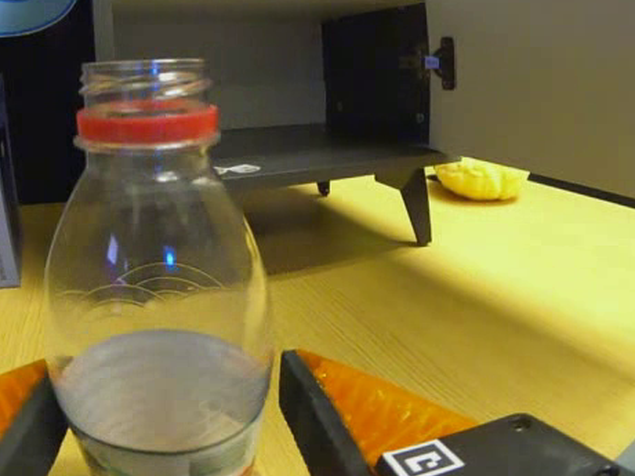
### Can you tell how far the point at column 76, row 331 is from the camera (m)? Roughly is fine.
around 0.09 metres

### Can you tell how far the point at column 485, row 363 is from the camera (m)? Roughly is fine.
around 0.32 metres

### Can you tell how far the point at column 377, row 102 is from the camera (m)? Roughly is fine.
around 0.53 metres

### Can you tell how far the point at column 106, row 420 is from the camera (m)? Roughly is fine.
around 0.10 metres

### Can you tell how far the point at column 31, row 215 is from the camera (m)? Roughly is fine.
around 0.57 metres

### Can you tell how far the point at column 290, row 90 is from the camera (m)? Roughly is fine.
around 0.60 metres

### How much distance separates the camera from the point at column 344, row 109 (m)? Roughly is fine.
around 0.60 metres

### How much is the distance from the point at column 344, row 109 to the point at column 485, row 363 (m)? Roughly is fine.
around 0.43 metres

